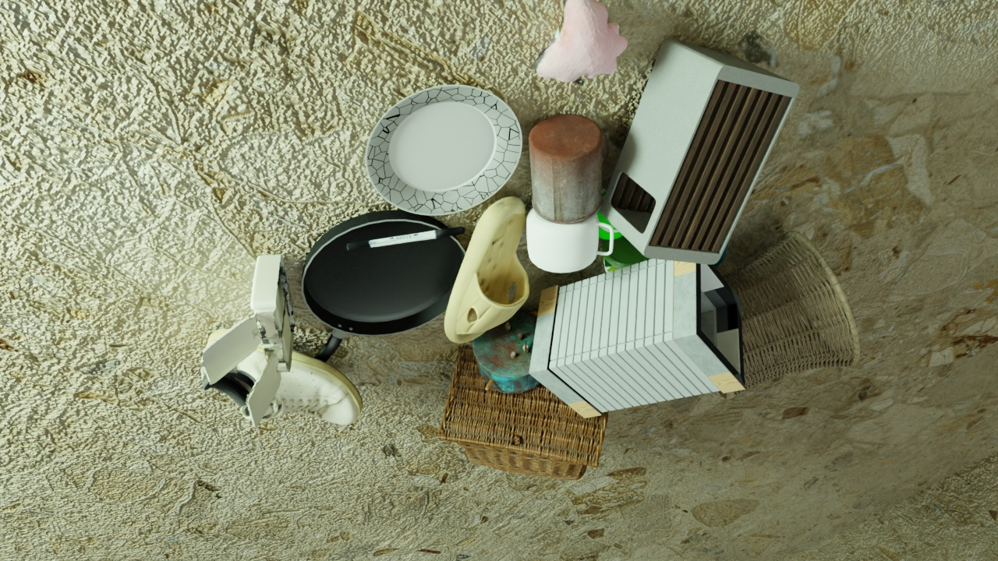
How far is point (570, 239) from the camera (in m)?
0.900
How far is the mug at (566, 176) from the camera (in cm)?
88.3
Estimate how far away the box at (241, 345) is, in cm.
90.3
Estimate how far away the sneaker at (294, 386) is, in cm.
100.5
